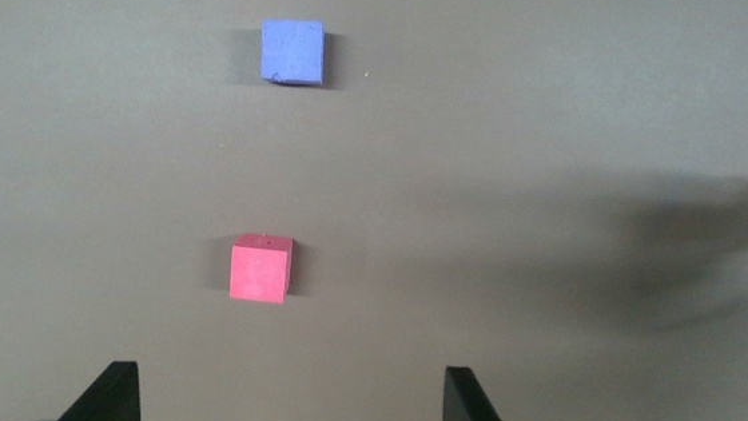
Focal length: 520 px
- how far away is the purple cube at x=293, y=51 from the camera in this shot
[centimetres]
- 52.0 cm
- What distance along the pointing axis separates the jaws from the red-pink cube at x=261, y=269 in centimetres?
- 39.0 cm
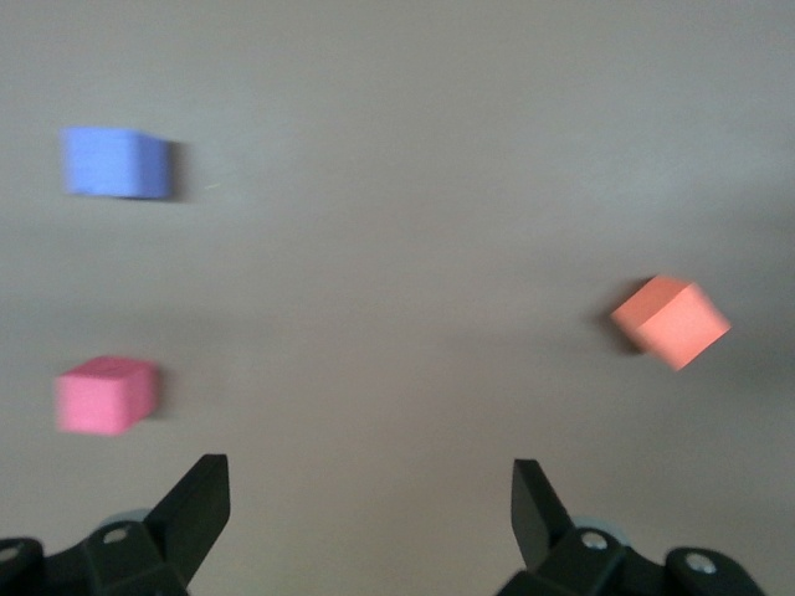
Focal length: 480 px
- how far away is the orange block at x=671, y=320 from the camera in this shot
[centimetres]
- 45.7 cm
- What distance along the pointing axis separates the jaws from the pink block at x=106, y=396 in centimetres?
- 30.4 cm
